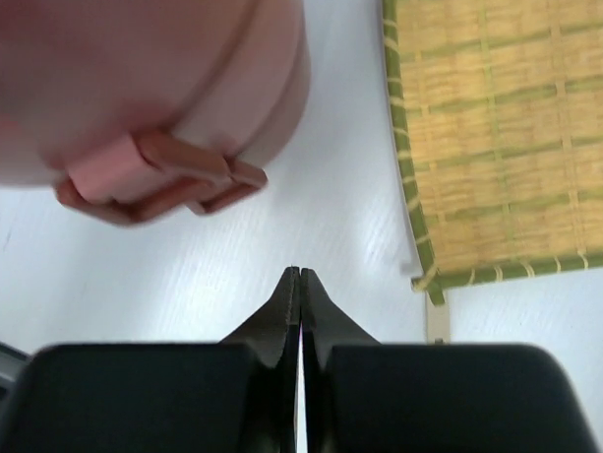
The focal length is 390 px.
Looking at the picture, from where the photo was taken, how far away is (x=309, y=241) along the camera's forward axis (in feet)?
0.86

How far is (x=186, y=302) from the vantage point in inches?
10.78

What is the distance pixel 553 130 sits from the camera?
0.24 m

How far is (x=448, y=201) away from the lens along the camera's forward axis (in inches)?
9.58

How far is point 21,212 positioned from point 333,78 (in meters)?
0.24

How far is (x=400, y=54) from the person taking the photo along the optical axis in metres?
0.24

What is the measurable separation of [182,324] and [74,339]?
0.09 meters

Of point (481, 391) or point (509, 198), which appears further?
point (509, 198)

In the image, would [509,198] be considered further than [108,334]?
No

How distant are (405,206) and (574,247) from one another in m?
0.11

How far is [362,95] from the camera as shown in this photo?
0.821ft

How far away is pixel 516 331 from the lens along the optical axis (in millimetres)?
252

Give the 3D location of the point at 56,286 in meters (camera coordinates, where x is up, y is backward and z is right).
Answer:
(-0.044, -0.283, -0.180)

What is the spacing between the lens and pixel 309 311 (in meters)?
0.10

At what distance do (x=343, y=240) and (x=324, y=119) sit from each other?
0.266 feet

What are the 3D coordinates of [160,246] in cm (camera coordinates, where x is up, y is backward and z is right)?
(-1.4, -27.2, -9.9)

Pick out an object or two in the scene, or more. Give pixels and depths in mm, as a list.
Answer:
- yellow woven mat (498,135): 241 mm

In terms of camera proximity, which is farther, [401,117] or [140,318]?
[140,318]
